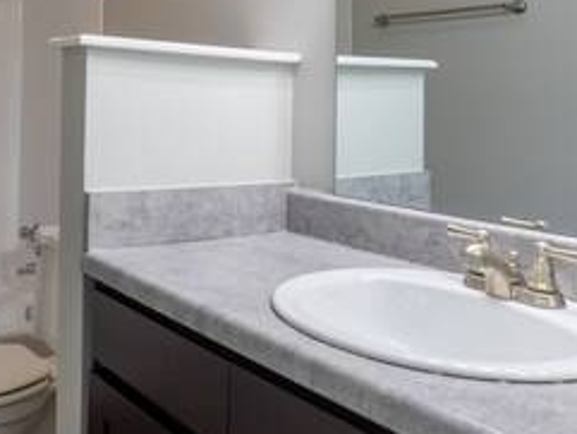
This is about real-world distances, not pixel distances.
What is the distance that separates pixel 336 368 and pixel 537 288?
450 mm

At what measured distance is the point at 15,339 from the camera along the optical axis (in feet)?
7.24

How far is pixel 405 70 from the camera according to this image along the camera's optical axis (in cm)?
150

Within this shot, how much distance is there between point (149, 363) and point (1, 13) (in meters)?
2.32

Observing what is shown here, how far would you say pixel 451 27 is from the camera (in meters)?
1.42

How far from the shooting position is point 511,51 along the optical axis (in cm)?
135

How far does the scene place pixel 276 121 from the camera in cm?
163

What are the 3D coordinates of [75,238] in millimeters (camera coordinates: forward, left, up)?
(1331, 455, -49)

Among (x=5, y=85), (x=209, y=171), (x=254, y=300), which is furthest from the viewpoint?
(x=5, y=85)

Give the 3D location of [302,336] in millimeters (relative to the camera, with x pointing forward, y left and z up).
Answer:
(923, -9, -154)

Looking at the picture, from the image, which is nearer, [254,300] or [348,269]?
[254,300]

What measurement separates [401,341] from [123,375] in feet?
1.63

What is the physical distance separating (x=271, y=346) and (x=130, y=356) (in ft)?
1.33

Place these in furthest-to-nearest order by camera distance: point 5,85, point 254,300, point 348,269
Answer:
point 5,85 → point 348,269 → point 254,300

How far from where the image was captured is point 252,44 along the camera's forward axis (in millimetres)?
1723

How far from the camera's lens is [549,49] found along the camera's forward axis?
130cm

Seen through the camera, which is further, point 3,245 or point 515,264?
point 3,245

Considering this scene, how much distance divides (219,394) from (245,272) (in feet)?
0.89

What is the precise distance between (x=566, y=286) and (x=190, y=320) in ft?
2.03

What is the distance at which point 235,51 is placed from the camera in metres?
1.47

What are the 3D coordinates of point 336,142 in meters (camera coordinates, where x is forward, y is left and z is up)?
(1.57, -0.10, 0.18)

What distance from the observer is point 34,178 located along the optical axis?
111 inches
